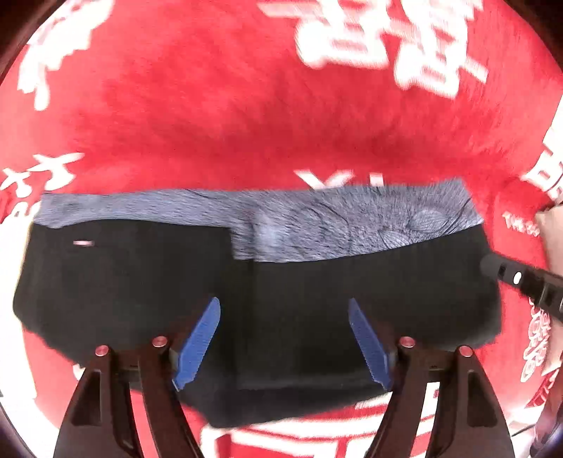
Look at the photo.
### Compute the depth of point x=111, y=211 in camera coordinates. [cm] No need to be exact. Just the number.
23

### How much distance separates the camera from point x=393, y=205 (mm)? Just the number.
210

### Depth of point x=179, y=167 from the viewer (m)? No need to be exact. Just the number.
0.22

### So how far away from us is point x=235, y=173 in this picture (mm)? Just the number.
228

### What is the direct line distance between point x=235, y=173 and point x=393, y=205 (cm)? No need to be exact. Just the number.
18

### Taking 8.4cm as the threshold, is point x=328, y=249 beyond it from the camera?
Yep

